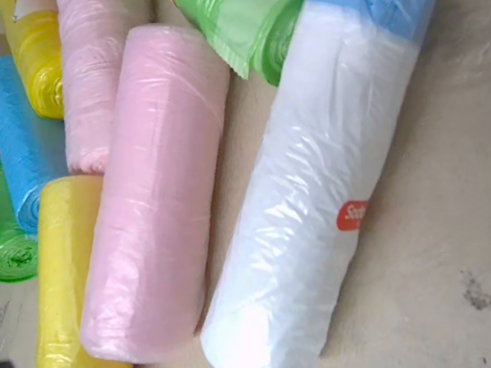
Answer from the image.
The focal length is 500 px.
(1) Which direction would be a mistaken instruction for sliding from the light green roll @ 7,249 over to the pale pink roll @ 151,227 in this image, left or right?
Solution: left
(2) If the light green roll @ 7,249 were stacked directly on top of the pale pink roll @ 151,227, which way would the light green roll @ 7,249 have to shift sideways in the image: left or right?
Solution: right
